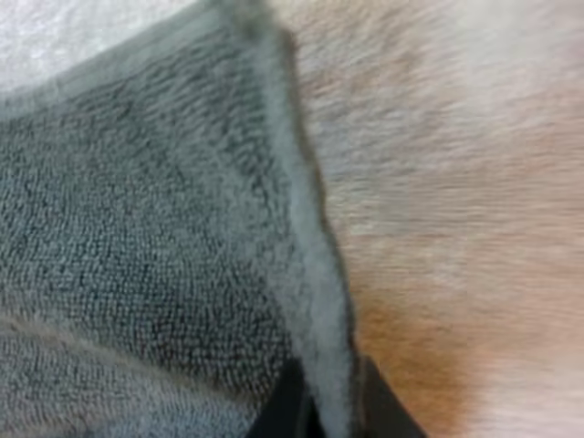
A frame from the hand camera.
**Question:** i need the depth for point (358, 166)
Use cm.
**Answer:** approx. 15.0 centimetres

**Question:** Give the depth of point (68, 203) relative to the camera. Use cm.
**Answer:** approx. 16.1 centimetres

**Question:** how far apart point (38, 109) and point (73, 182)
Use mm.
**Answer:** approx. 23 millimetres

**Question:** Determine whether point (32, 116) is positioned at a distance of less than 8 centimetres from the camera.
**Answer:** no

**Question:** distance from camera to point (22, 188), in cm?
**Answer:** approx. 16.6 centimetres

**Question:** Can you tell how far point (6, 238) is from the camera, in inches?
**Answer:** approx. 6.6 inches

